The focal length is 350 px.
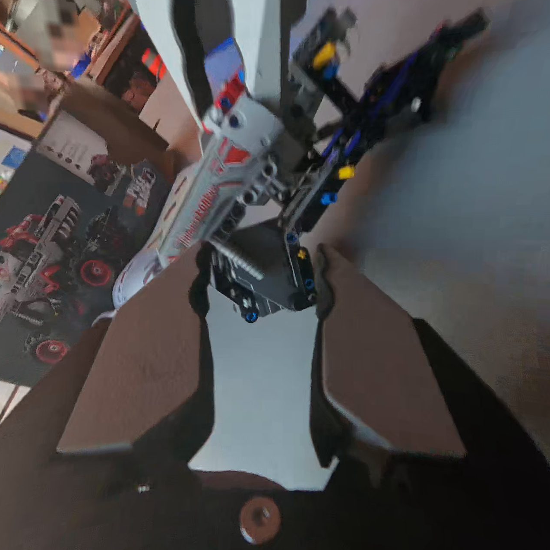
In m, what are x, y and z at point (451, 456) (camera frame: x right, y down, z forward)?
(0.031, 0.032, 0.062)

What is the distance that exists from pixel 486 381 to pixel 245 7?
173mm

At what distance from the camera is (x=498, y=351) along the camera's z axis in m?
0.132

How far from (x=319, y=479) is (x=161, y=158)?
1.439 ft

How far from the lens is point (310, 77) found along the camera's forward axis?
182 mm

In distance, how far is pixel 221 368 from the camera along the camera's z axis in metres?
0.225

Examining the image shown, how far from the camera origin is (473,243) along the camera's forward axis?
0.512 feet

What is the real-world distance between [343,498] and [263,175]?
135 millimetres

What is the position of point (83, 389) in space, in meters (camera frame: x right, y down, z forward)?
(-0.040, 0.024, 0.072)

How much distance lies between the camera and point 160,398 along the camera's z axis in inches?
2.78

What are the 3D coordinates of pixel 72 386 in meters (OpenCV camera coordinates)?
(-0.043, 0.024, 0.072)

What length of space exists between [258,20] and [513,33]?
149mm

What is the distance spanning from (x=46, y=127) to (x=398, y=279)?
35.9 centimetres

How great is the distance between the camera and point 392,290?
17.2 centimetres

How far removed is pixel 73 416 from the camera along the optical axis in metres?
0.067

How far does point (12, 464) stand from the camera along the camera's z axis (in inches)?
2.30

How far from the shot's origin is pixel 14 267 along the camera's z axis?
0.995 ft
